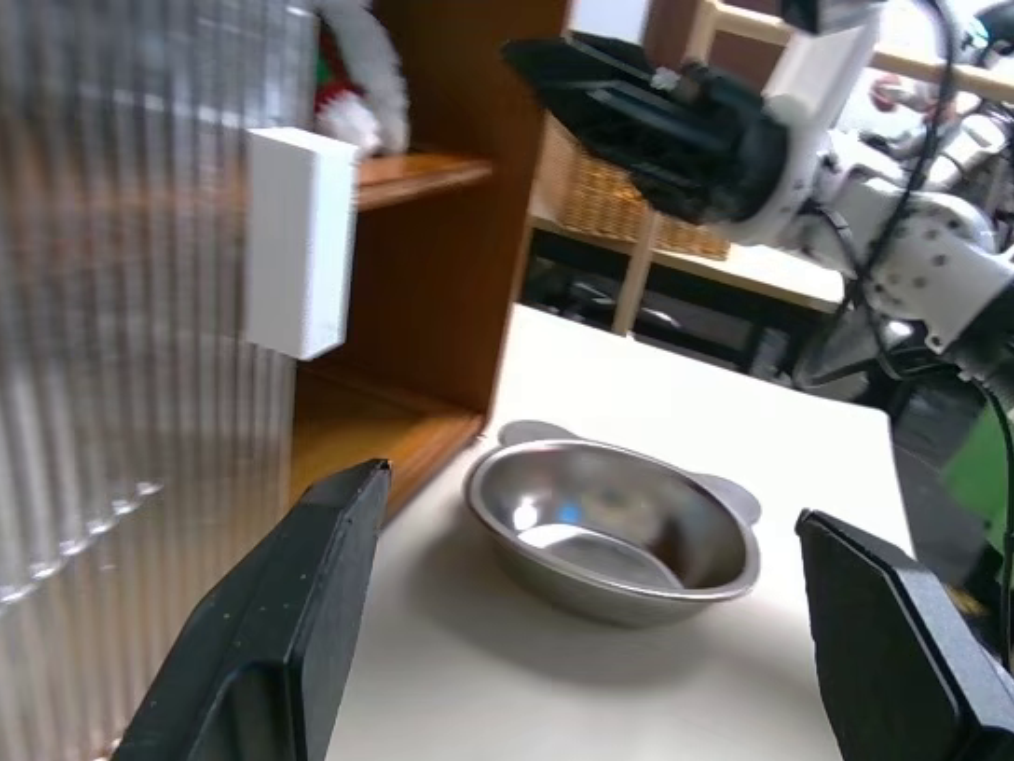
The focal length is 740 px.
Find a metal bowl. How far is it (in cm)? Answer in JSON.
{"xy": [608, 530], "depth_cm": 41.2}
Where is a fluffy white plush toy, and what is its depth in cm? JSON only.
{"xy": [371, 120], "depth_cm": 29.4}
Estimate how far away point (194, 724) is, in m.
0.062
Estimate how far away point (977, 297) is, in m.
0.316
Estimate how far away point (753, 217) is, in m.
0.315
